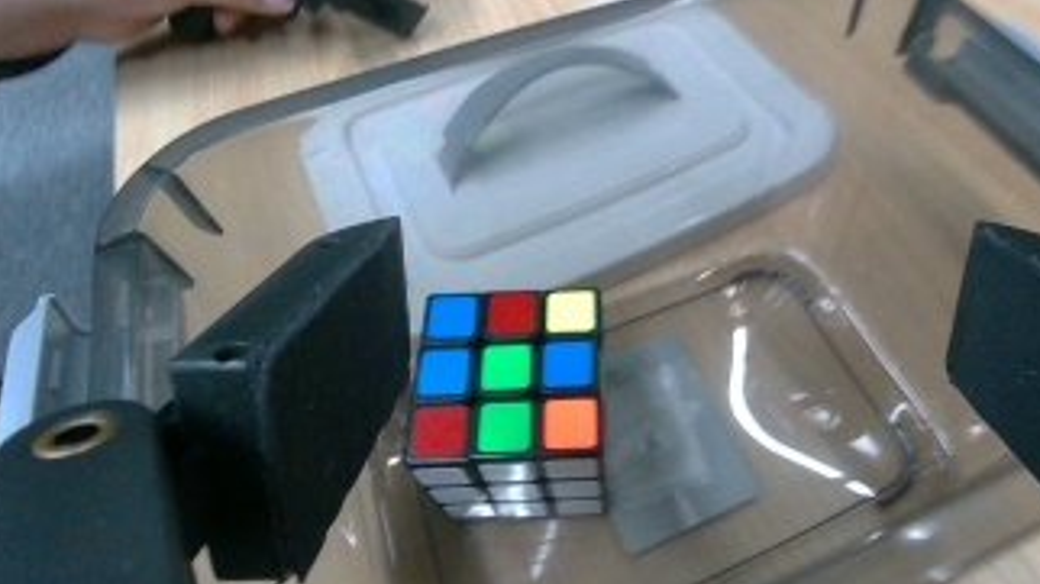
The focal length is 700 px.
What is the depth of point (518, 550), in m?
0.24
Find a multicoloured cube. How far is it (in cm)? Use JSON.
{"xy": [502, 437], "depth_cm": 19.7}
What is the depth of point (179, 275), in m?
0.17
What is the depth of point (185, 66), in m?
0.41
